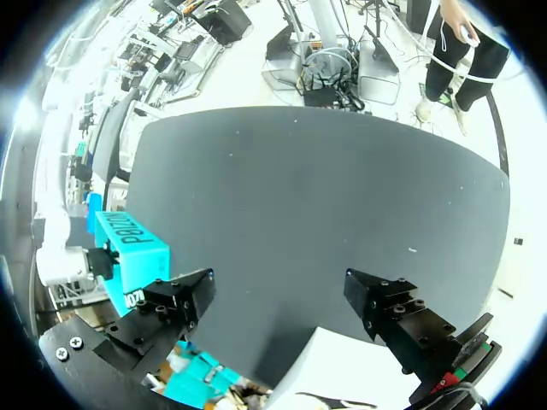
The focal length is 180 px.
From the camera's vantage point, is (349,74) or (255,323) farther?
(349,74)

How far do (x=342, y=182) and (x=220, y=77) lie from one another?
5.906 feet

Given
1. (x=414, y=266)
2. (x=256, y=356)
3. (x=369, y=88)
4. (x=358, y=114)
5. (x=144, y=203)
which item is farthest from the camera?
(x=369, y=88)

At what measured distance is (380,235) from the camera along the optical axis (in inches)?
9.78

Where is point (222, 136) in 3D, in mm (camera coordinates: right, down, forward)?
(-125, -164, 366)

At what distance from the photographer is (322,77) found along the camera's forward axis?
844 mm

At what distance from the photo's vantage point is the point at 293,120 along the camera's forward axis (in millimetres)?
306

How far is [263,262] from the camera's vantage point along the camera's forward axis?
320 millimetres

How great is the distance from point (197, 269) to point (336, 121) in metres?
0.43

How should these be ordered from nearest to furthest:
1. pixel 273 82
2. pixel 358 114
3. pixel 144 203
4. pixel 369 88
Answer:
pixel 358 114 → pixel 144 203 → pixel 369 88 → pixel 273 82

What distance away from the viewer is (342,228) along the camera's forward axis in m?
0.27

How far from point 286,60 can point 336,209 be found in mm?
1001

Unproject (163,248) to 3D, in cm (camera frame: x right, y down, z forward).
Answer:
(-31.1, 10.3, 41.0)

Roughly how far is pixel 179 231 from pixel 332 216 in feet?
1.21

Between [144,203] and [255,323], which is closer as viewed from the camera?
[255,323]

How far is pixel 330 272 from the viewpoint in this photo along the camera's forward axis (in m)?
0.28

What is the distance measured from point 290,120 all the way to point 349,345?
422 millimetres

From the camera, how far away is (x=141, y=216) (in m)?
0.50

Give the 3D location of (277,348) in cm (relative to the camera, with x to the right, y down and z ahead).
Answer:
(-0.3, 30.0, 30.6)

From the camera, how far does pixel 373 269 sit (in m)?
0.25

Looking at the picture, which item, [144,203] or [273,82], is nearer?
[144,203]

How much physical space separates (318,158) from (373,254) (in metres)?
0.18

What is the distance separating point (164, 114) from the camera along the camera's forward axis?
109.3cm
